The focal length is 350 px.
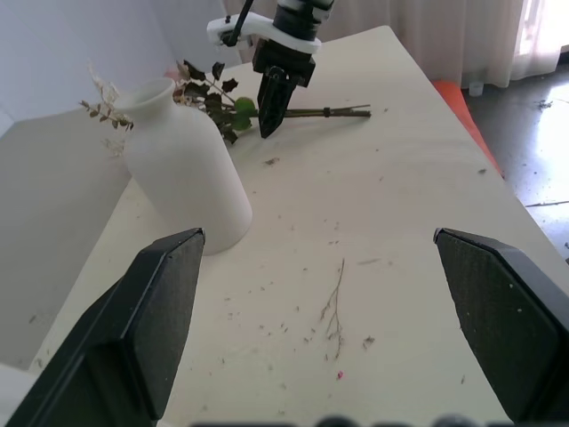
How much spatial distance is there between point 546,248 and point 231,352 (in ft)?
0.732

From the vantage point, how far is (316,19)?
13.88 inches

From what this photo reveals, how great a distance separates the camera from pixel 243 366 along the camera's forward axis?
228 mm

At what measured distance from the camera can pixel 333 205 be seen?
0.318 meters

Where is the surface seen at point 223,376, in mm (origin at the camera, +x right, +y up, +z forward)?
(-40, -104, 227)

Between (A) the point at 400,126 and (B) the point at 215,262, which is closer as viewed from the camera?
(B) the point at 215,262

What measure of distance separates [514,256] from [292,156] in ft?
1.088

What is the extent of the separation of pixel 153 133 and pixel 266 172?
0.157 m

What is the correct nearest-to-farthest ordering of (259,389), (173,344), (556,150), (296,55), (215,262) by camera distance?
(173,344)
(259,389)
(215,262)
(296,55)
(556,150)

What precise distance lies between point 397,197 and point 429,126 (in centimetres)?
11.6

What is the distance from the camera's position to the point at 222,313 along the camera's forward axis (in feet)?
0.864

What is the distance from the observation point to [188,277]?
0.089m

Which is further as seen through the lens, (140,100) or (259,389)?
(140,100)

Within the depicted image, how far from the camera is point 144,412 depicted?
0.224 ft

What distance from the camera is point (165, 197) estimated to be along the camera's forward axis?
0.887 ft

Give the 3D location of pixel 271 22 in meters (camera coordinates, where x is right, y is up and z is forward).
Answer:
(-0.015, 0.203, 0.360)

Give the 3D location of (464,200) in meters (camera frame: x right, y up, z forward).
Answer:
(0.145, 0.013, 0.281)

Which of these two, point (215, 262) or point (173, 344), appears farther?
point (215, 262)

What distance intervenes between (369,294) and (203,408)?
0.426 ft

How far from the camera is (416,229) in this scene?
0.894 ft

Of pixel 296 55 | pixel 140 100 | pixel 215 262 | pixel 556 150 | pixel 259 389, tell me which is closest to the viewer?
pixel 259 389

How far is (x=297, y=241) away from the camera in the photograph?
11.71 inches

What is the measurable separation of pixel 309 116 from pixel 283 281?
9.15 inches
